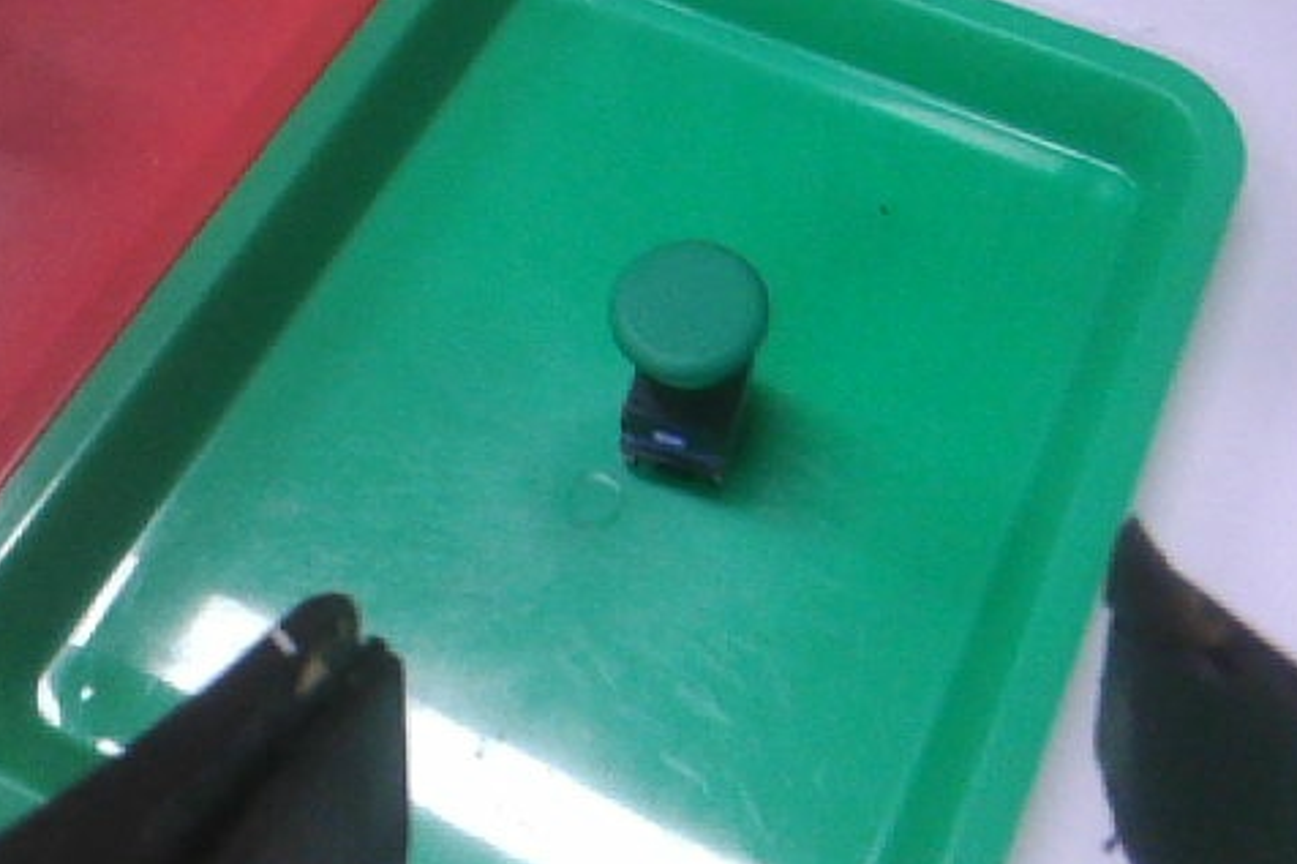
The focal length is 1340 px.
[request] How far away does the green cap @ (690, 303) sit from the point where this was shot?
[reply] about 311 mm
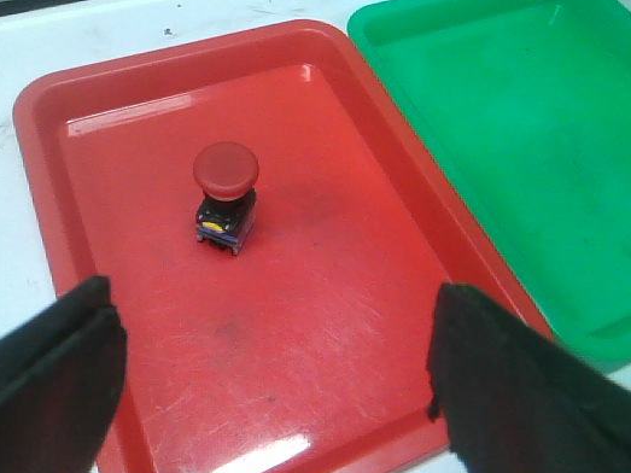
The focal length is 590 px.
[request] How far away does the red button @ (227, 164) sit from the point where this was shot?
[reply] about 341 mm
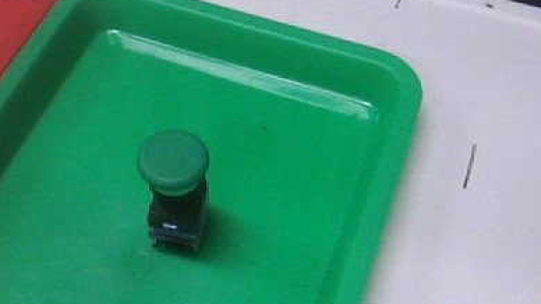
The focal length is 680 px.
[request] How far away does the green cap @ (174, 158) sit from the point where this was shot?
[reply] about 354 mm
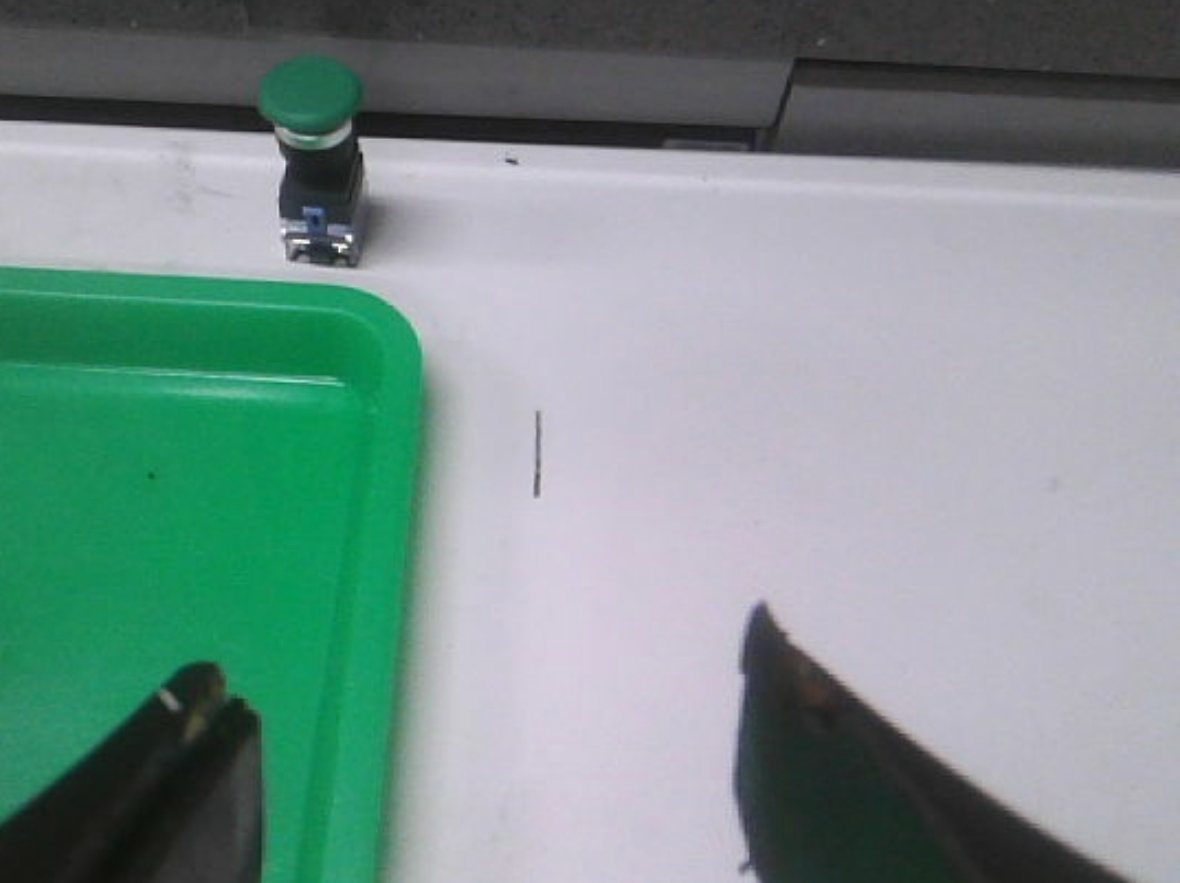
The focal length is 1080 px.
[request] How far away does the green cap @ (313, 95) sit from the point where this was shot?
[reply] about 387 mm
